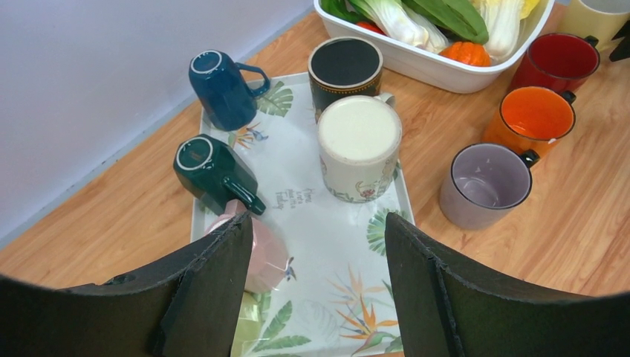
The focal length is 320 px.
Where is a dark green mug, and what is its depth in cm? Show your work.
Position in the image: (215, 175)
Opposite edges: (183, 143), (253, 213)
Size in the image = √((253 − 183)² + (213 − 143)²) = 99 px
Actual size ≈ 12.5 cm
Depth = focal length × actual size / size in the image = 320 × 12.5 / 99 = 40.4 cm
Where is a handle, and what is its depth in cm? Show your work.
Position in the image: (255, 204)
Opposite edges: (224, 177), (263, 212)
Size in the image = √((263 − 224)² + (212 − 177)²) = 52 px
Actual size ≈ 7.0 cm
Depth = focal length × actual size / size in the image = 320 × 7.0 / 52 = 43.1 cm
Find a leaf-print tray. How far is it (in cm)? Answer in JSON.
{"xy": [329, 312], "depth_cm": 40.0}
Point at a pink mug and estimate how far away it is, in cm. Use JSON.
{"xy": [270, 256], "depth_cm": 38.7}
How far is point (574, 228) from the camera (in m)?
0.42
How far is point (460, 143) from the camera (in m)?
0.49
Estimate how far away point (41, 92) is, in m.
0.43
